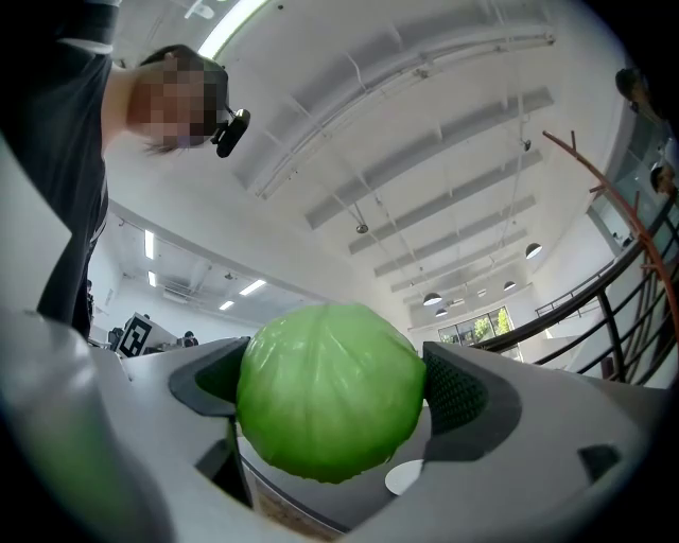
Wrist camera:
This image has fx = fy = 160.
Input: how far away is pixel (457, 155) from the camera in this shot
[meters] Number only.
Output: 2.22
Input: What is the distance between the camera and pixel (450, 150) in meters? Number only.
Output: 1.93
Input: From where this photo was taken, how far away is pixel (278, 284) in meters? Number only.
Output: 2.48
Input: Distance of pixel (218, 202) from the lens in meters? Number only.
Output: 1.84
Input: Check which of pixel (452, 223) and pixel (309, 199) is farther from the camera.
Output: pixel (452, 223)
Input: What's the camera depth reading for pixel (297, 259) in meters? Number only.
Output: 2.81
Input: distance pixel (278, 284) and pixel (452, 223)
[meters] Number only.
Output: 4.55
